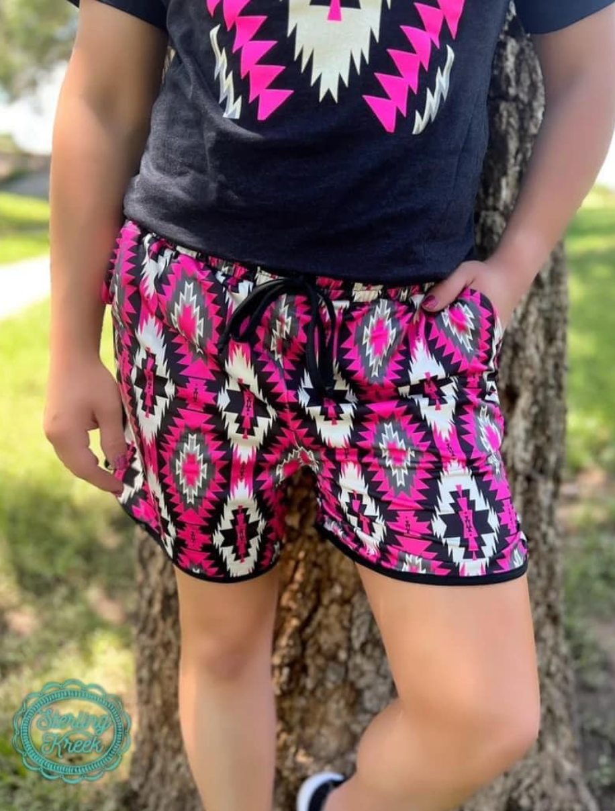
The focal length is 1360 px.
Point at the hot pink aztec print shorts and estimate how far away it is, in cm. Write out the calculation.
Position in the image: (312, 409)
Edges: (114, 338), (517, 513)
Apparent size = sqrt((517 - 114)^2 + (513 - 338)^2) = 439 px
True size ≈ 43.0 cm
Distance = focal length * true size / apparent size = 1360 * 43.0 / 439 = 133.2 cm
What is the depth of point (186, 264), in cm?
133.9
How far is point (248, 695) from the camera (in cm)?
155.3
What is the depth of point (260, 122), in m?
1.299
